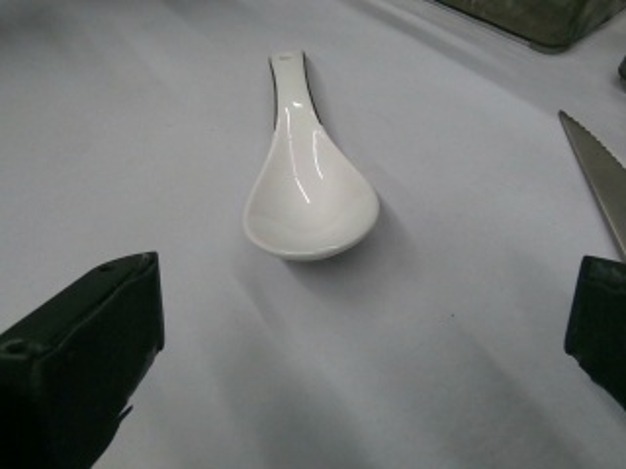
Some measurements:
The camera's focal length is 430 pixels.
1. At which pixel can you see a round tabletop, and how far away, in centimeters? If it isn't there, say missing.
missing
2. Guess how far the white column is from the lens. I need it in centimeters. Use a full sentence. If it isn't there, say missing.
missing
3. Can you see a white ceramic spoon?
yes
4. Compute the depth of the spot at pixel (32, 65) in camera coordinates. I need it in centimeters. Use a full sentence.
Measured from the camera, the spot at pixel (32, 65) is 24.0 centimetres away.
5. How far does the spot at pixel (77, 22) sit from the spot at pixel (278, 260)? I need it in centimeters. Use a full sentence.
The distance of the spot at pixel (278, 260) from the spot at pixel (77, 22) is about 22.9 centimetres.
